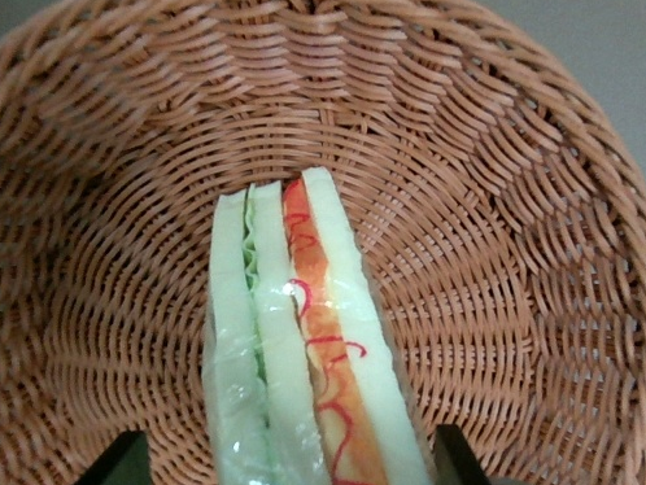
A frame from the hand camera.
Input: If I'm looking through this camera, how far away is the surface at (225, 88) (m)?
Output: The depth is 0.207 m.
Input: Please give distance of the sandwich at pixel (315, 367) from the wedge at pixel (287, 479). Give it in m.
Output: Close to 0.029 m.
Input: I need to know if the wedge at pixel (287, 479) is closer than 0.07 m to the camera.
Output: No.
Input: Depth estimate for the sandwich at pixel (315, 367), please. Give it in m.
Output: Approximately 0.137 m.
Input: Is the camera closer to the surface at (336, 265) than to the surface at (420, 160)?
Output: Yes.
